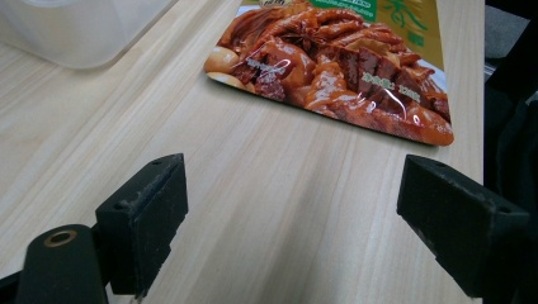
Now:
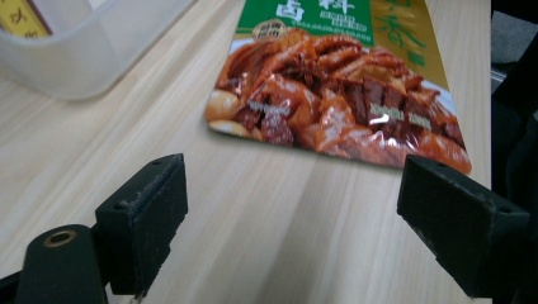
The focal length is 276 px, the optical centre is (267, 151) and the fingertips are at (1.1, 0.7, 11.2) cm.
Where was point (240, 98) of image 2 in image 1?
[239, 55]
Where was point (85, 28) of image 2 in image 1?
out of view
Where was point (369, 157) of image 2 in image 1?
[355, 119]
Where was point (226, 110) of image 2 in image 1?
[225, 65]
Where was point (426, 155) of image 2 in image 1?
[412, 123]
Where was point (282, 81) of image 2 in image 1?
[281, 44]
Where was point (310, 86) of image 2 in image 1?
[307, 51]
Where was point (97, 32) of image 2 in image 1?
out of view
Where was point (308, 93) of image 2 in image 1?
[304, 56]
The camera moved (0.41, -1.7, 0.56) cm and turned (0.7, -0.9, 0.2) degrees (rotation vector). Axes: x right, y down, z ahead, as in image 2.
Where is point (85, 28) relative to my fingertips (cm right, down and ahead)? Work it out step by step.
Same point in image 1: out of view, so can't triangulate
Depth ≈ 13.0 cm
Right of the camera ≈ -8.7 cm
Down from the camera ≈ -5.9 cm
Offset = (right, down, depth) - fingertips = (-8.7, -5.9, 13.0) - (1.1, 0.7, 11.2) = (-9.8, -6.6, 1.8) cm
Would closing now pinch that exact spot? no
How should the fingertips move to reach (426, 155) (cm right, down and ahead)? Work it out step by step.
Same point in image 1: (412, 123)
Lens distortion: small
With the camera's turn undone = (412, 123) rotated by (-0.7, 0.9, -0.2) degrees = (417, 126)
Parallax in y = 126 - 155 = -29 px
Pixels from centre = 126 - 151 = -25 px
Depth = (focal length * move down - pixels from centre * move ahead) / parallax = (276 * (-1.7) - (-25) * 0.56) / (-29) = (-469.2 - (-14)) / (-29) = -455.2 / (-29) = 15.7 cm
Right of the camera = (x - centre x) * depth / focal length = (426 - 267) * 15.7 / 276 = 9.0 cm
Down from the camera = (y - centre y) * depth / focal length = (155 - 151) * 15.7 / 276 = 0.2 cm
Offset = (right, down, depth) - fingertips = (9.0, 0.2, 15.7) - (1.1, 0.7, 11.2) = (7.9, -0.5, 4.5) cm
Would closing now pinch that exact spot? no
